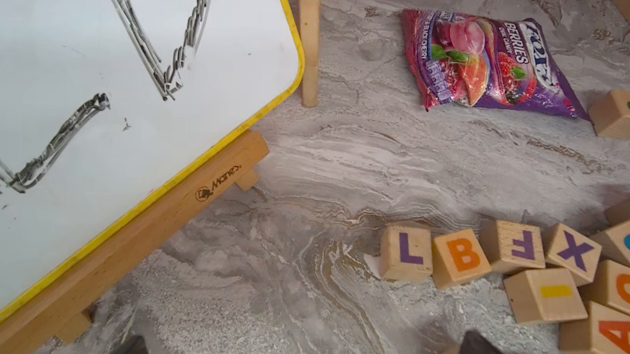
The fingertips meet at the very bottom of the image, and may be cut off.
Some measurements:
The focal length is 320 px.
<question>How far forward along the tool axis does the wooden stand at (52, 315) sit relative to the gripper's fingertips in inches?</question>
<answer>Approx. 2.5 inches.</answer>
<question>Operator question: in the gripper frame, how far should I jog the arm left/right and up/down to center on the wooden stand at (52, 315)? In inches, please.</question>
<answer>5.6 inches to the left, 2.5 inches down.</answer>
